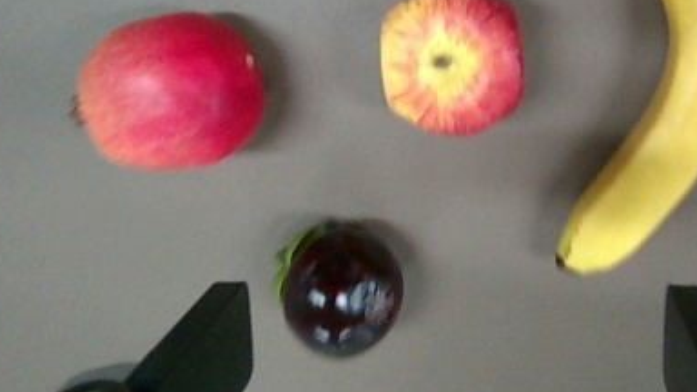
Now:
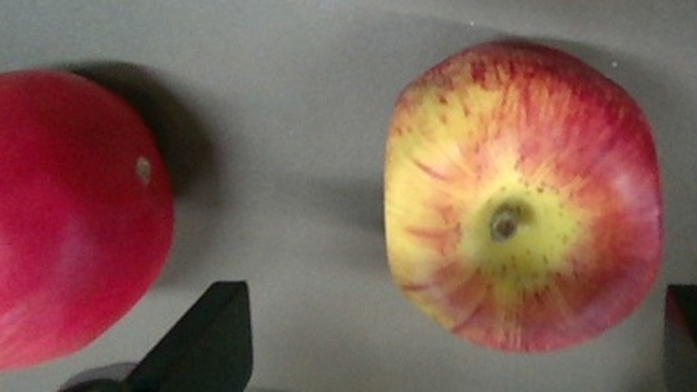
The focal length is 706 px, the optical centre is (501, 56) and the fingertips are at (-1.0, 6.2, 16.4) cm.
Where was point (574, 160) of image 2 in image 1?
[472, 24]
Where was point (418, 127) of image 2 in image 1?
[395, 15]
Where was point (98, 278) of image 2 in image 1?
[230, 114]
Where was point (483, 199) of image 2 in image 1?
[428, 47]
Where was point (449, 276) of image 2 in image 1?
[414, 88]
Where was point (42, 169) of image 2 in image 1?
[203, 52]
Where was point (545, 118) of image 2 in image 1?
[457, 5]
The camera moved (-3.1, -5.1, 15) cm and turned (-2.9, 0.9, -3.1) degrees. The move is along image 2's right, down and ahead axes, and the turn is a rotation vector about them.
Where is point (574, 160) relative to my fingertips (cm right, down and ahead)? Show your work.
Match in image 1: (472, 24)
Lens distortion: small
Corrected for the turn = (472, 24) rotated by (2.9, -0.9, 3.1) degrees = (464, -14)
Shift in y = -14 − 160 = -174 px
Pixels from centre = -14 − 56 = -70 px
Depth = (focal length × move down − pixels from centre × move ahead) / shift = (706 × (-5.1) − (-70) × 15) / (-174) = (-3600.6 − (-1050)) / (-174) = -2550.6 / (-174) = 14.7 cm
Right of the camera = (x − centre x) × depth / focal length = (574 − 501) × 14.7 / 706 = 1.5 cm
Down from the camera = (y − centre y) × depth / focal length = (160 − 56) × 14.7 / 706 = 2.2 cm
Offset = (right, down, depth) − fingertips = (1.5, 2.2, 14.7) − (-1.0, 6.2, 16.4) = (2.5, -4.0, -1.7) cm
Between the fingers? no
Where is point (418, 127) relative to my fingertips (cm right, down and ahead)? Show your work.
Match in image 1: (395, 15)
Lens distortion: small
Corrected for the turn = (395, 15) rotated by (2.9, -0.9, 3.1) degrees = (387, -27)
Shift in y = -27 − 127 = -154 px
Pixels from centre = -27 − 56 = -83 px
Depth = (focal length × move down − pixels from centre × move ahead) / shift = (706 × (-5.1) − (-83) × 15) / (-154) = (-3600.6 − (-1245)) / (-154) = -2355.6 / (-154) = 15.3 cm
Right of the camera = (x − centre x) × depth / focal length = (418 − 501) × 15.3 / 706 = -1.8 cm
Down from the camera = (y − centre y) × depth / focal length = (127 − 56) × 15.3 / 706 = 1.5 cm
Offset = (right, down, depth) − fingertips = (-1.8, 1.5, 15.3) − (-1.0, 6.2, 16.4) = (-0.8, -4.7, -1.1) cm
Between the fingers? no
